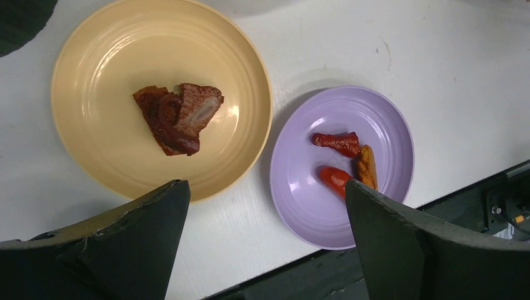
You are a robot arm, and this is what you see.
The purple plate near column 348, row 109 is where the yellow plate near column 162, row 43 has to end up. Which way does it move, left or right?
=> right
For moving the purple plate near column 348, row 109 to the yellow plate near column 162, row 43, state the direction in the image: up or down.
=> up
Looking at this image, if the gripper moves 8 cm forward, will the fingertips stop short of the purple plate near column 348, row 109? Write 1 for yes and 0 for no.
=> 1
